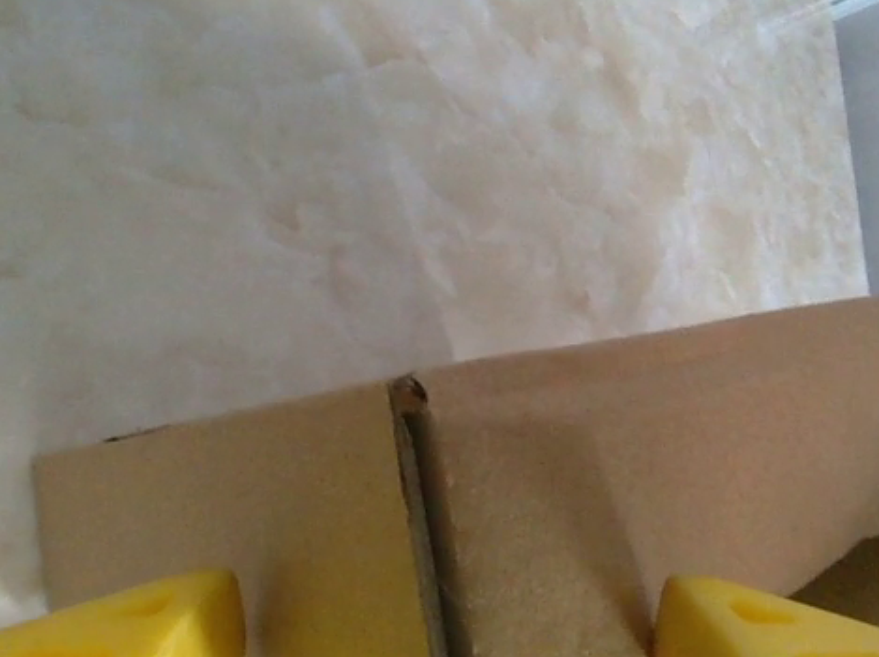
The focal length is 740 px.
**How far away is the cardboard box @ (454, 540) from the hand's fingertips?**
23 millimetres.

